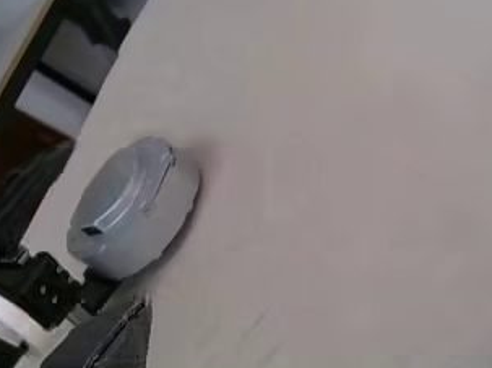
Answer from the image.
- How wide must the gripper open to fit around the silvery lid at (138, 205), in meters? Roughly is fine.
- It's about 0.08 meters across.
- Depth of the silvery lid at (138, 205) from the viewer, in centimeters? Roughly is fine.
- It's about 34 centimeters away.
